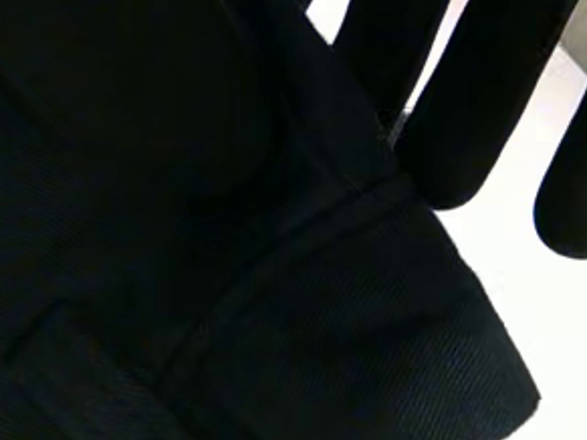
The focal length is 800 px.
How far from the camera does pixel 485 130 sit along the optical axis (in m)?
0.137

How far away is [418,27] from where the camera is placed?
145mm

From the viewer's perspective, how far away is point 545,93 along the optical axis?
579mm

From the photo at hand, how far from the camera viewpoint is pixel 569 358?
0.353 meters

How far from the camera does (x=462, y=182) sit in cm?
14.1

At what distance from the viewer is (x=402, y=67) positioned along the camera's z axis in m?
0.147

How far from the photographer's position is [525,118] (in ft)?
1.705
